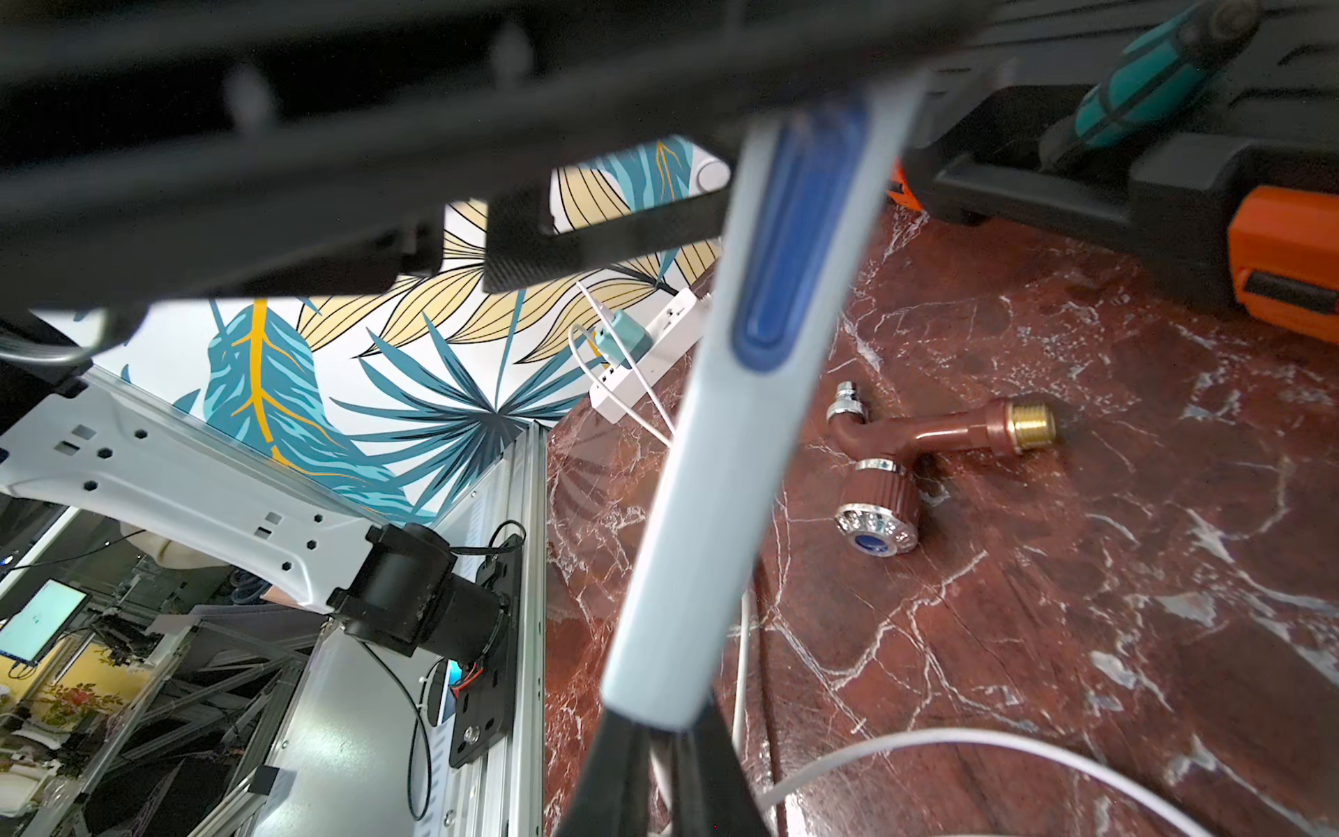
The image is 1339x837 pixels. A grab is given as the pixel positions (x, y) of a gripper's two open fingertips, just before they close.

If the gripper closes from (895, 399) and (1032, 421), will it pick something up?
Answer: No

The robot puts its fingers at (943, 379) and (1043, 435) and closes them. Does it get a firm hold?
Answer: No

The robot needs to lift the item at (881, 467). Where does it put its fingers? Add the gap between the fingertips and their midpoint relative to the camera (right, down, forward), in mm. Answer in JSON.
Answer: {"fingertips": [[851, 564], [930, 413]], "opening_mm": 90, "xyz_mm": [125, 37, 252]}

